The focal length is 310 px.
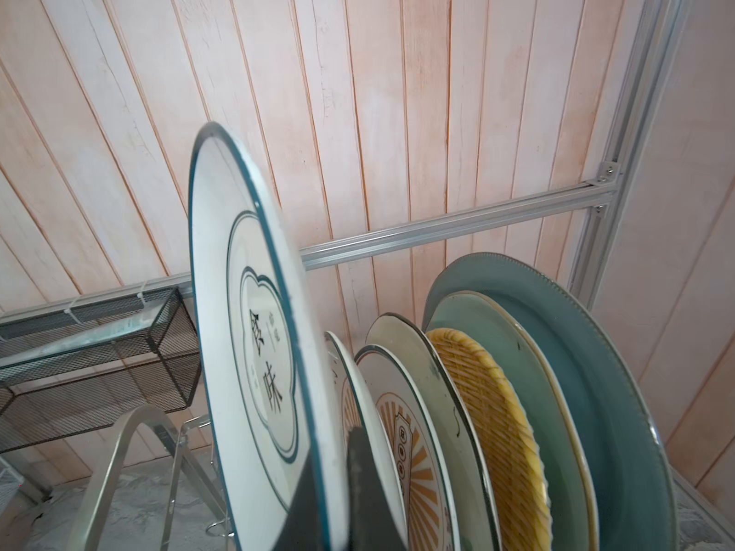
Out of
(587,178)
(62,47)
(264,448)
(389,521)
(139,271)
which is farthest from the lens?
(587,178)

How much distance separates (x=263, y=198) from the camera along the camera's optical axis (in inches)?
2.83

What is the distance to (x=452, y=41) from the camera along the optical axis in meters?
0.440

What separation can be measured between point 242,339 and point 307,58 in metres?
0.391

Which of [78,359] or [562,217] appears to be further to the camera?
[562,217]

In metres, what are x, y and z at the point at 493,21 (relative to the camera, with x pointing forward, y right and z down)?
(0.440, 0.170, -0.328)

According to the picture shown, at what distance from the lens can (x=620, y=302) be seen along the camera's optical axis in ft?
2.090

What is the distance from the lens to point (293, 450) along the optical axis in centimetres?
13.8

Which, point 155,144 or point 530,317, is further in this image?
point 155,144

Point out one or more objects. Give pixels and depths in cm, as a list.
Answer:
- grey-blue plate [585, 357]: 17.6 cm
- yellow woven plate [489, 429]: 20.9 cm

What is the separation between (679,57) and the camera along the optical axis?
474mm

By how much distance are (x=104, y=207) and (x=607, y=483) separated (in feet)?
1.961

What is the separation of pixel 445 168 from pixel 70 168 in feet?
1.831

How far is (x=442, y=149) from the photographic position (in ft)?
1.665

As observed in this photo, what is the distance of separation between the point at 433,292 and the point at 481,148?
322mm

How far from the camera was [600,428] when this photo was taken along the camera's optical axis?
6.71 inches

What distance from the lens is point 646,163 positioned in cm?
54.2

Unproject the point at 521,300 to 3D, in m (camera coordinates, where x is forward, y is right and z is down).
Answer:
(0.212, 0.098, 0.015)
